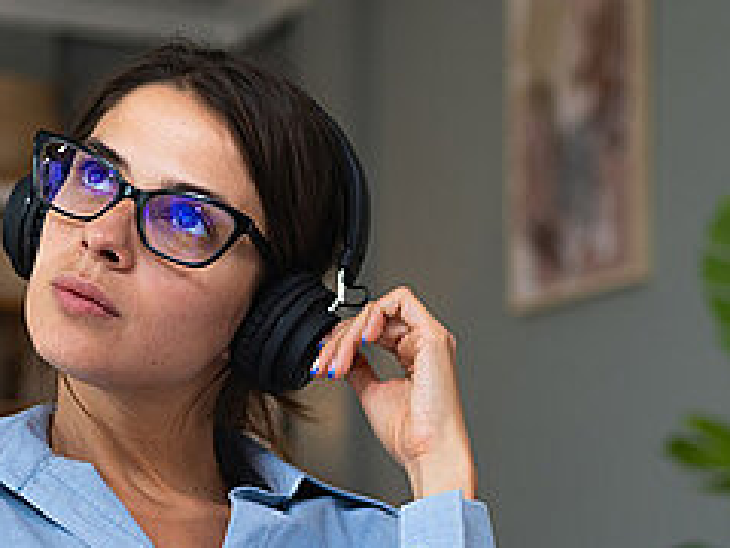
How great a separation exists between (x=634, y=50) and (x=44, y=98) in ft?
7.23

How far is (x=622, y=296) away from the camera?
12.8ft

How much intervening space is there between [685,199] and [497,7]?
1.02m

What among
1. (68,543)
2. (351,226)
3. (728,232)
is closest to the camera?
(68,543)

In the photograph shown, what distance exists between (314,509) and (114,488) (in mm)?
157

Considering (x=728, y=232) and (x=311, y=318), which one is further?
(x=728, y=232)

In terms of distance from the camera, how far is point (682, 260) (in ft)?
12.1

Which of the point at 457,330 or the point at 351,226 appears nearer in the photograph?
the point at 351,226

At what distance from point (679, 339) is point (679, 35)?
628 mm

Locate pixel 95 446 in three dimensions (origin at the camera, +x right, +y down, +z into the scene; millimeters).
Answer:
(-209, 134, 1468)

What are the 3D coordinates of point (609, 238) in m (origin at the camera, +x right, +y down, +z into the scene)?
(0.52, -0.07, 3.91)

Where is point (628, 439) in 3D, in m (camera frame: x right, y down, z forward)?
(0.55, 0.35, 3.86)

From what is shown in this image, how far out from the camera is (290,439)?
1754mm

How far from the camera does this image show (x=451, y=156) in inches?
186

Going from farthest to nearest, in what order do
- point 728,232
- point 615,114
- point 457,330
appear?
1. point 457,330
2. point 615,114
3. point 728,232

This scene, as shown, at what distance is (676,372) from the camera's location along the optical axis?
12.1 feet

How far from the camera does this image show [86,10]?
232 inches

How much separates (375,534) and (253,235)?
0.25 meters

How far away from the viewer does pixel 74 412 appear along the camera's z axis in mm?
1473

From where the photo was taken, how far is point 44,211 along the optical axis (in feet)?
4.98

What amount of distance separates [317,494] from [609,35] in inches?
103

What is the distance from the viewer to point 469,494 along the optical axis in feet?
4.64

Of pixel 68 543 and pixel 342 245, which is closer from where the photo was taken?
pixel 68 543
